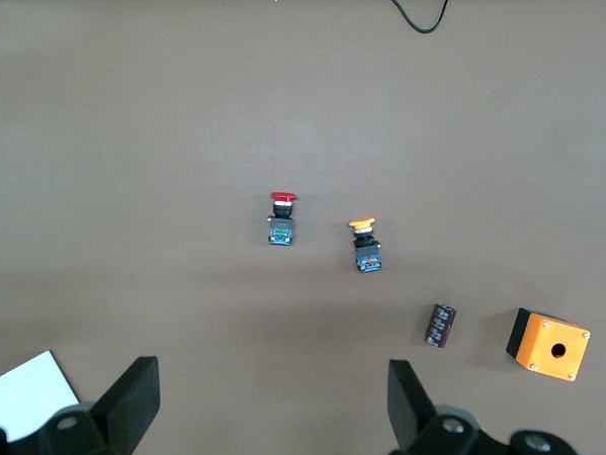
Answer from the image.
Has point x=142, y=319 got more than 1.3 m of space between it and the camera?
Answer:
nope
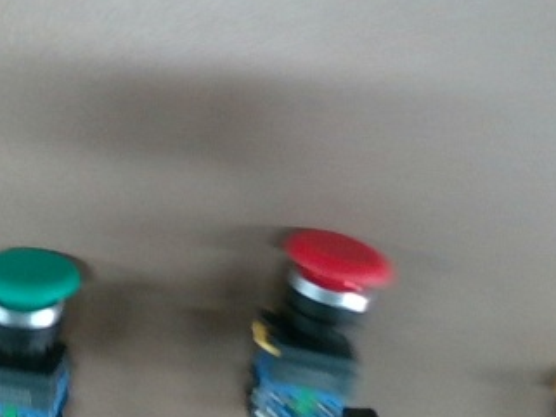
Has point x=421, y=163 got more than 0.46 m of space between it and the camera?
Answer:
nope
